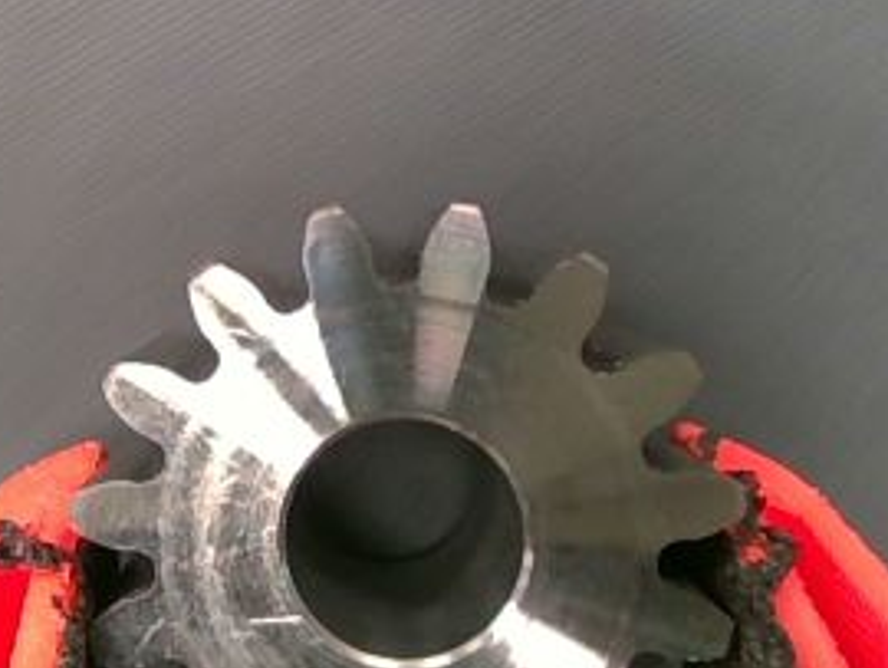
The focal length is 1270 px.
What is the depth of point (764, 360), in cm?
10.0
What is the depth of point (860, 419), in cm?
9.9
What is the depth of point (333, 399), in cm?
7.8
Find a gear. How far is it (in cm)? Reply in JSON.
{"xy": [416, 663], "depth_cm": 7.5}
